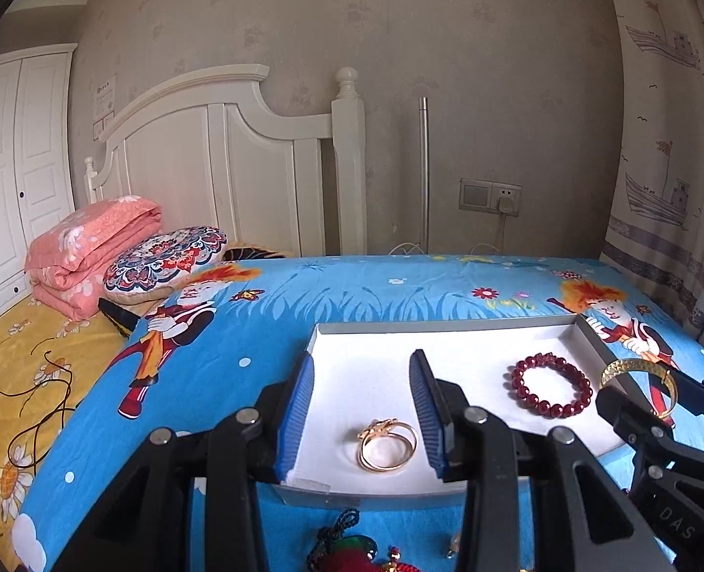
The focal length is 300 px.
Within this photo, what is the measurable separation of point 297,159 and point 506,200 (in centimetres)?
59.3

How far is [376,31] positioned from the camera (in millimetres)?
610

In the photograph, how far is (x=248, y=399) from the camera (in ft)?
0.79

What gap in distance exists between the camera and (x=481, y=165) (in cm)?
70.6

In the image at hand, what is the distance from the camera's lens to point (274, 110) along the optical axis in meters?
0.79

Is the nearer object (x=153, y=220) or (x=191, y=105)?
(x=191, y=105)

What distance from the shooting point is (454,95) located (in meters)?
0.65

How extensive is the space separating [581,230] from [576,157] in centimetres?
21.6

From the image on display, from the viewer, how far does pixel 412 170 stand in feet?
2.51

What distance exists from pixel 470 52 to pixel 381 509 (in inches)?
36.07

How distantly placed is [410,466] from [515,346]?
170mm

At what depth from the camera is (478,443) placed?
0.06m

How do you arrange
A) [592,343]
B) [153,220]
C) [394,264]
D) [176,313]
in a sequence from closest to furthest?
1. [592,343]
2. [176,313]
3. [394,264]
4. [153,220]

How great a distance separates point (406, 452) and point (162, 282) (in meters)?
0.61

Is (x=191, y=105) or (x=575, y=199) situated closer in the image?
(x=575, y=199)

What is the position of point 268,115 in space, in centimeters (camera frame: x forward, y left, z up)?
(74.9, 24.6, 49.3)

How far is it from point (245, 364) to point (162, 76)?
4.103 ft

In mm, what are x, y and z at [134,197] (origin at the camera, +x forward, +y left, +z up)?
(883, 825, 333)

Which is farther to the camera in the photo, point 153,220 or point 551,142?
point 153,220

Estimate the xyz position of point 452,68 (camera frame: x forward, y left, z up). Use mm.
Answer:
(610, -259, 575)

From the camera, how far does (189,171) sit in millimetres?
900

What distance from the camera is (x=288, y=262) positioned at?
0.48 metres

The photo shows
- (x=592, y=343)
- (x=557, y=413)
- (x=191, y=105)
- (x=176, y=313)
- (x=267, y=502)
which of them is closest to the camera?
(x=267, y=502)
